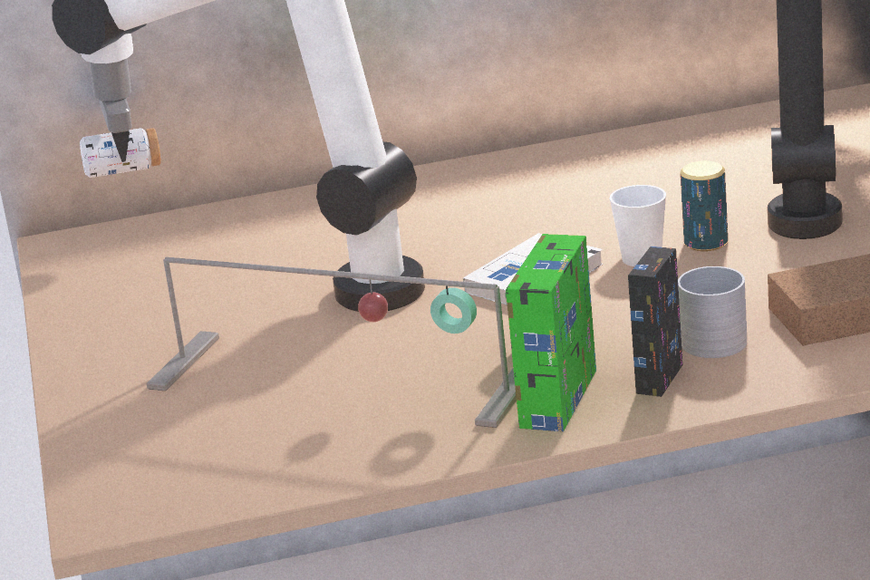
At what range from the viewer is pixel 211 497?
258.5 cm

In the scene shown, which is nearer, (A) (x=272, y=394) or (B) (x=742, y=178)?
(A) (x=272, y=394)

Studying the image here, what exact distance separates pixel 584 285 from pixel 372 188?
1.272ft

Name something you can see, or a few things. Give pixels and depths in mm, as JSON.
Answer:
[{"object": "mug", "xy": [712, 312], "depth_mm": 2750}, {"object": "jar", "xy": [109, 158], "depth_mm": 3193}]

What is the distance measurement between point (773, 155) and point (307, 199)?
0.803 metres

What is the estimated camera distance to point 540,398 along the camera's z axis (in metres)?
2.631

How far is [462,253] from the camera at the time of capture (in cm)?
316.7

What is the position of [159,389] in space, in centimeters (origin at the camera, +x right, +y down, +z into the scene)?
(-38.1, 13.7, 285.7)

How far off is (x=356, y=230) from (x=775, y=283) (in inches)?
23.55

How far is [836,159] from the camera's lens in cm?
334.4

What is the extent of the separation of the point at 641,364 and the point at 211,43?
3.385ft

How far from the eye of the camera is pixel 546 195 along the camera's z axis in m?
3.335

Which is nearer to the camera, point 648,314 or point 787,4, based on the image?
point 648,314

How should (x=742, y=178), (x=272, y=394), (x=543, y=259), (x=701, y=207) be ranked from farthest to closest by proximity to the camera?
(x=742, y=178), (x=701, y=207), (x=272, y=394), (x=543, y=259)

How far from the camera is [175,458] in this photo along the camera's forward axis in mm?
2685

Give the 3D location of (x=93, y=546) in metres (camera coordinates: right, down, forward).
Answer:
(-0.415, 0.311, 2.511)

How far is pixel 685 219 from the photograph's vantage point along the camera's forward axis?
3.078 meters

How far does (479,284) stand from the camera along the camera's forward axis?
2.674 meters
